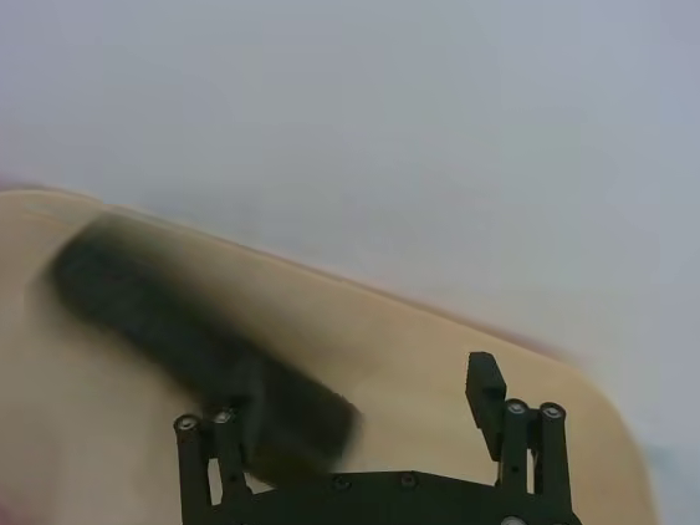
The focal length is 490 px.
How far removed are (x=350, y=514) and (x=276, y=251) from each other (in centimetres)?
14.9

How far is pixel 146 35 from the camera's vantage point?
0.159 meters

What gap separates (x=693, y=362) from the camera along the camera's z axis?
0.716 ft

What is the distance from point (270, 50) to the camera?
15.3 centimetres

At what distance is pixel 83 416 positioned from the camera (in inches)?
9.48

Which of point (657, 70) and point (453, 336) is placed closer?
point (657, 70)

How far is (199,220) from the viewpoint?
229 millimetres

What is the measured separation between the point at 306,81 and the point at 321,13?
0.082ft

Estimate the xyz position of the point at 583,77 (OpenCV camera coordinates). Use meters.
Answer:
(0.064, -0.051, 0.134)

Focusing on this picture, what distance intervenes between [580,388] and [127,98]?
0.250 meters

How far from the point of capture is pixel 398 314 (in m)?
0.242

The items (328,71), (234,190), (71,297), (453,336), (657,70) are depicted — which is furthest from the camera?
(453,336)

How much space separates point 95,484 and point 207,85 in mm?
193

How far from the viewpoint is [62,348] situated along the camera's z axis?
25.0cm

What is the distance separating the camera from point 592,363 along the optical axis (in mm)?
240

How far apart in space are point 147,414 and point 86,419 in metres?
0.030

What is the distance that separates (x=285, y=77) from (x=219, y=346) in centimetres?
10.1

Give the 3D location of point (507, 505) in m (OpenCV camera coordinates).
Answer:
(0.033, 0.051, 0.101)

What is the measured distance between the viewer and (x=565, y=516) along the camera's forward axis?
0.099m

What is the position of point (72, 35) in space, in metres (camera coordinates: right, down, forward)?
(-0.096, -0.078, 0.166)

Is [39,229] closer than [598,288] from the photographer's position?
No

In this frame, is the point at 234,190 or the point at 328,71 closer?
the point at 328,71

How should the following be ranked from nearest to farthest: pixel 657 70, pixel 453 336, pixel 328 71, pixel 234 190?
pixel 657 70 → pixel 328 71 → pixel 234 190 → pixel 453 336
